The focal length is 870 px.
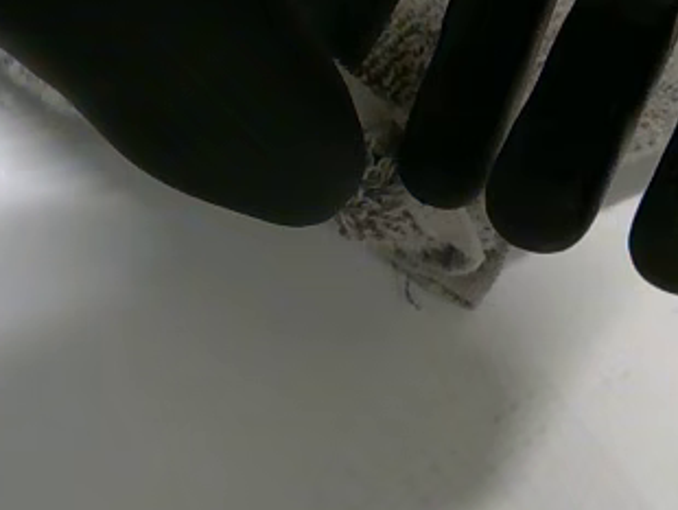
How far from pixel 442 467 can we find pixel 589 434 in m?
0.044

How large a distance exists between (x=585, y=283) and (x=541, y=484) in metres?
0.069

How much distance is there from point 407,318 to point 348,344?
0.057 ft

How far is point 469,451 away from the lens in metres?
0.166

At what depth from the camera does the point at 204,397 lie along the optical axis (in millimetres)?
147

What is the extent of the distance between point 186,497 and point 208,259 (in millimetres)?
48

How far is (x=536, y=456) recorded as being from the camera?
0.175 metres

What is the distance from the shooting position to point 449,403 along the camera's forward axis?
0.563 ft

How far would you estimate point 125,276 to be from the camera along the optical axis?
15.5 centimetres

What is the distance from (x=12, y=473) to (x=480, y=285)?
109 mm

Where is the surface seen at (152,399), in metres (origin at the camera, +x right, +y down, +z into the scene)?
(-0.030, 0.023, 0.142)

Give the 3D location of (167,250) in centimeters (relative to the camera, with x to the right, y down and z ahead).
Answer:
(-3.1, -0.1, 16.3)

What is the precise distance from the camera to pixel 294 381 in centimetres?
15.7

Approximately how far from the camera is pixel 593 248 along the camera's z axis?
0.234 metres

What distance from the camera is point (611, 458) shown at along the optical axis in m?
0.185

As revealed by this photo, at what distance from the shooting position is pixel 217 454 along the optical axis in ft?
0.464

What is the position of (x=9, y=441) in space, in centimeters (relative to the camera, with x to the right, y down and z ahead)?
(-4.7, 2.7, 12.8)

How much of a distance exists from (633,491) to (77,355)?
0.388 feet
